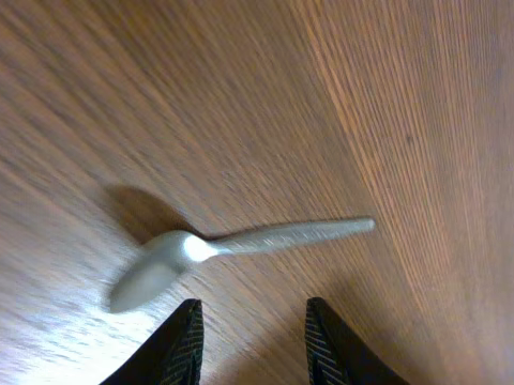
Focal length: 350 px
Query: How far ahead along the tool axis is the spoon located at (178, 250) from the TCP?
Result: ~4.8 cm.
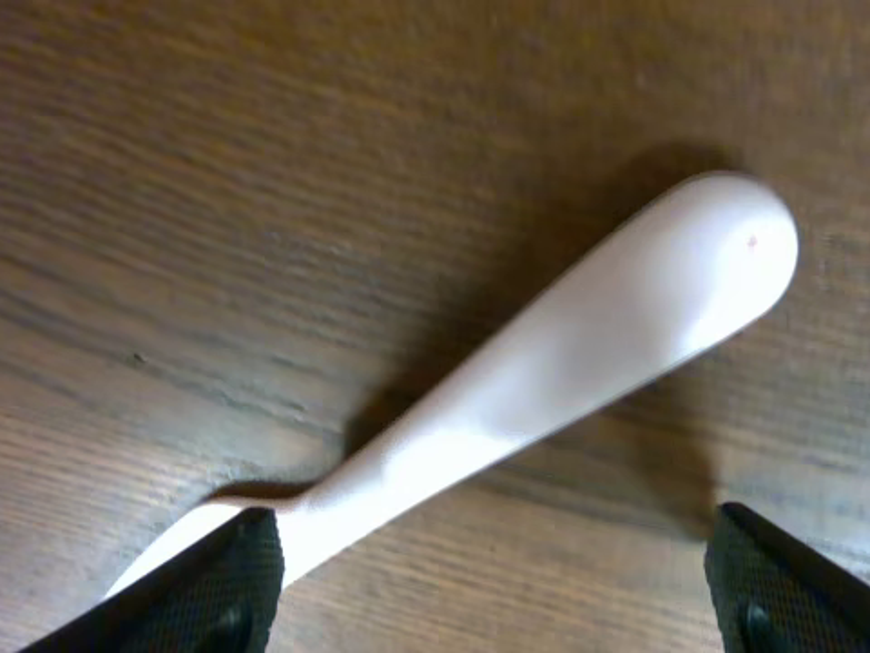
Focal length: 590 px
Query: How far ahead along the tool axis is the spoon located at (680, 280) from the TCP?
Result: ~0.6 cm.
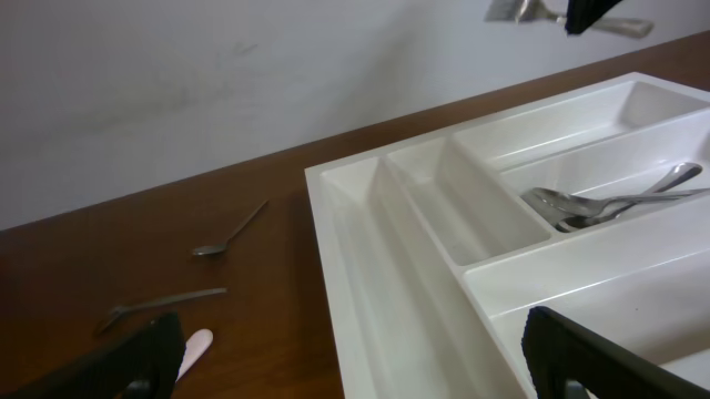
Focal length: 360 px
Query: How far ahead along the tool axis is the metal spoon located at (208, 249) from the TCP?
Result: ~28.0 cm.
